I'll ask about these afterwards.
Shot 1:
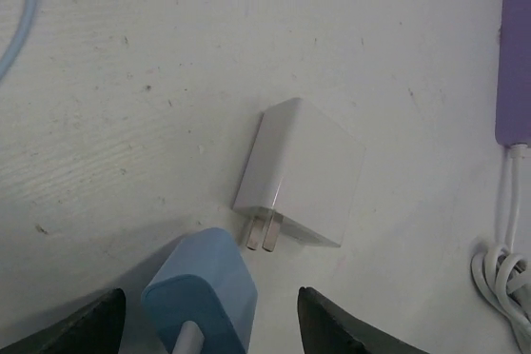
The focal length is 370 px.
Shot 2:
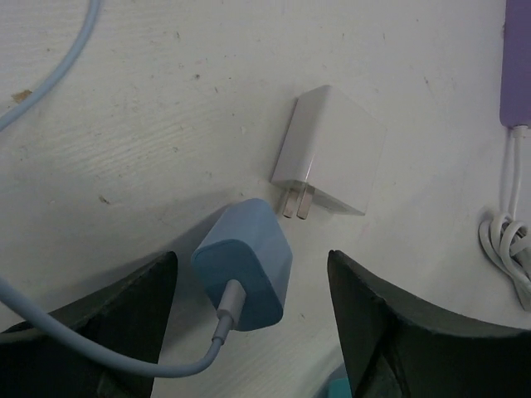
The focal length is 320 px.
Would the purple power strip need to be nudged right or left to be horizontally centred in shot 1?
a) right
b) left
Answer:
b) left
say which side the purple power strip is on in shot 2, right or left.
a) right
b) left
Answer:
a) right
